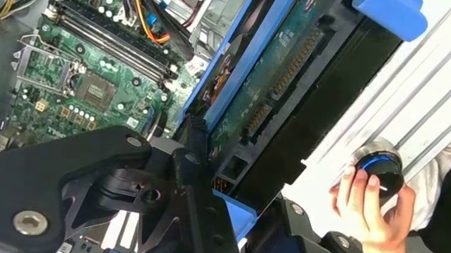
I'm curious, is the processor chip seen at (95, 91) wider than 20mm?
yes
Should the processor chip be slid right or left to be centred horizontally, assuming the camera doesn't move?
right
